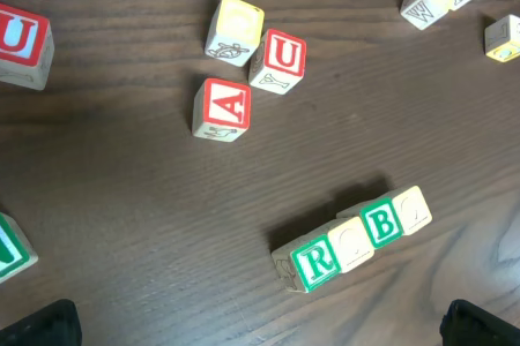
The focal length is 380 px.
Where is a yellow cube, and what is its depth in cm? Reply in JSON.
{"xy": [507, 34], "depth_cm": 36.8}
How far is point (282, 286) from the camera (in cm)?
26.1
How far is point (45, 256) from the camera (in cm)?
21.0
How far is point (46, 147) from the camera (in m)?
0.219
